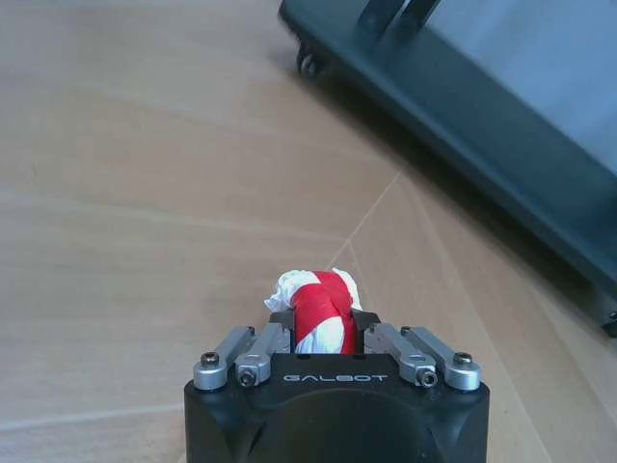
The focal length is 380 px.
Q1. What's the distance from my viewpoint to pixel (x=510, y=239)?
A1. Approximately 21.0 inches

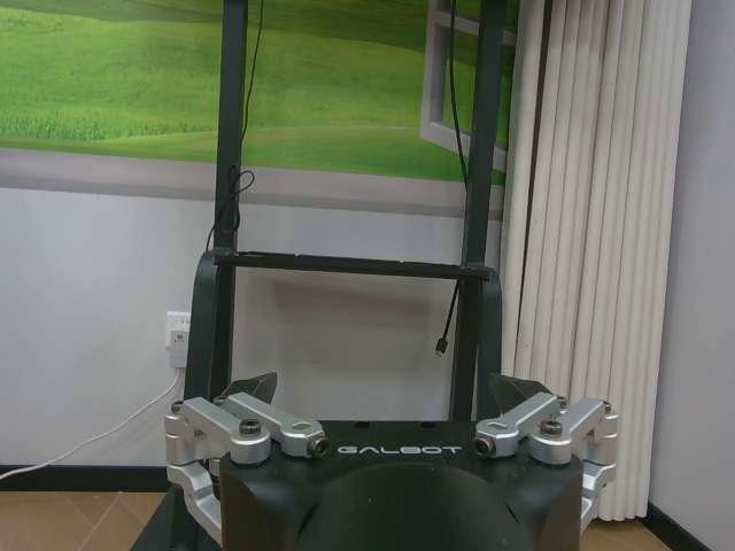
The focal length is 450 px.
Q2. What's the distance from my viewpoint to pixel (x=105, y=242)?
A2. Approximately 39.2 inches

